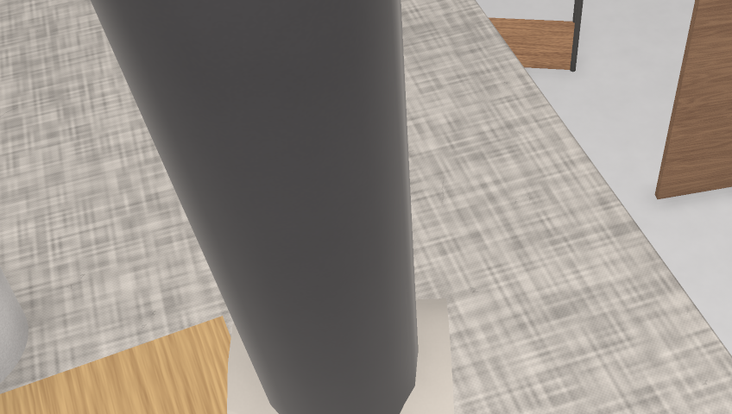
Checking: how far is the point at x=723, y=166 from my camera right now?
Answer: 182.3 centimetres
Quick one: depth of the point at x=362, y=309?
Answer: 22.6 centimetres
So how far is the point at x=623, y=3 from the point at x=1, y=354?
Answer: 207.3 centimetres
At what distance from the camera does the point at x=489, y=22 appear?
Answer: 73.2 centimetres
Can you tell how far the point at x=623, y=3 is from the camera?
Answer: 233.2 centimetres
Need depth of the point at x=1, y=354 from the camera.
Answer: 51.9 centimetres
